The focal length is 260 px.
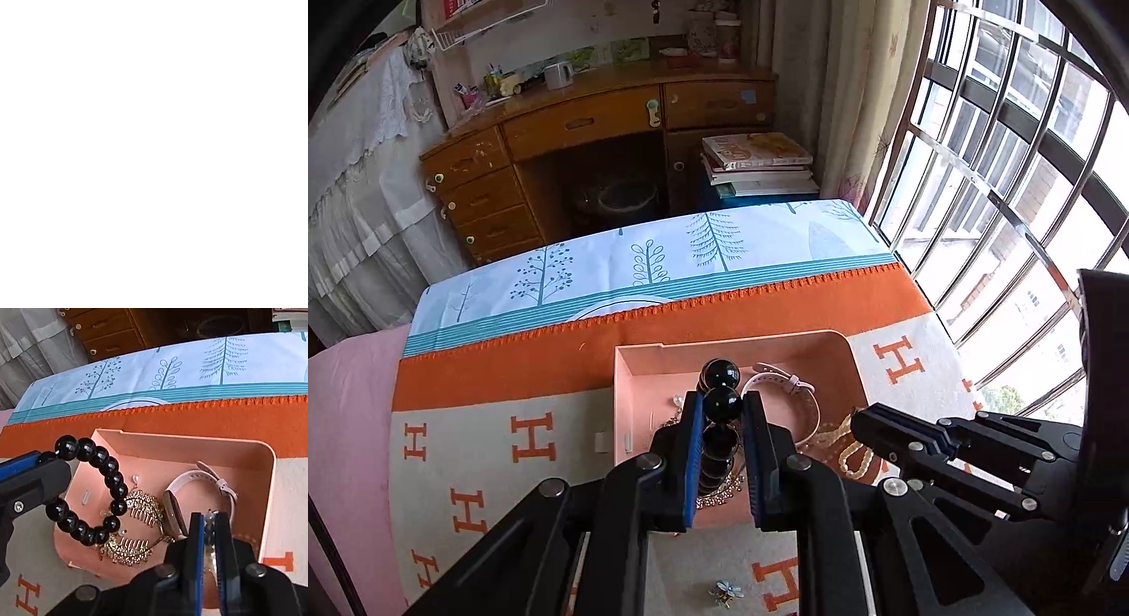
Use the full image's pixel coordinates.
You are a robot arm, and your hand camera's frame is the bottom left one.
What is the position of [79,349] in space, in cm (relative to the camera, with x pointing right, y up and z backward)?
(-44.8, 61.8, -131.5)

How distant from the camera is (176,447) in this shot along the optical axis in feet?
0.753

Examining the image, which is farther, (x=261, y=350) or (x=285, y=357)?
(x=261, y=350)

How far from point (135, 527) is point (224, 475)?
9.7 cm

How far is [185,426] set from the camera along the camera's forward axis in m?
0.278

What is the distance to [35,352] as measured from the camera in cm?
119.0

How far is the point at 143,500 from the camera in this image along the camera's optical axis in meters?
0.244

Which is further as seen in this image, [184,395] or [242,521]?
[184,395]

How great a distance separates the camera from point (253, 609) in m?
0.065

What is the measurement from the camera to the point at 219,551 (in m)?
0.091

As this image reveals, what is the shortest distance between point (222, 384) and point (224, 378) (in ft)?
0.035

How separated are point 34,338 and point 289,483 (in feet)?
4.370

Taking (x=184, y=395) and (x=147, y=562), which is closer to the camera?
(x=147, y=562)

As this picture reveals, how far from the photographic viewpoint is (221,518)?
0.373 feet

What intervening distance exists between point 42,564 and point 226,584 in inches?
10.33

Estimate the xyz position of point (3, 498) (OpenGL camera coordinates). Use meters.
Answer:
(-0.066, -0.016, -0.096)

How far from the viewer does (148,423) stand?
303mm

